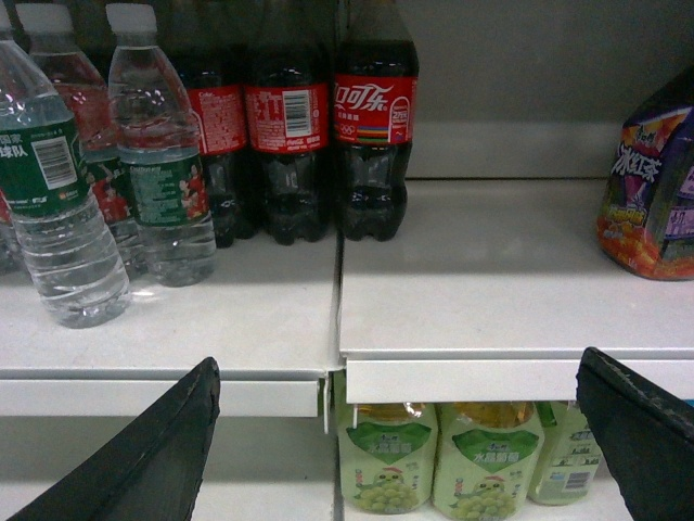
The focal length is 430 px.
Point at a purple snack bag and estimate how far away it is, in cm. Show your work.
Position in the image: (651, 185)
Endpoints: (644, 101), (644, 277)
Span in pixels = 277 - 101 = 176 px
Real span ≈ 15.6 cm
Distance from the camera = focal length × real span / span in pixels = 430 × 15.6 / 176 = 38.1 cm
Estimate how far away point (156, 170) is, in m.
0.34
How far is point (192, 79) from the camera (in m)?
0.37
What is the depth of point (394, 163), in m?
0.41
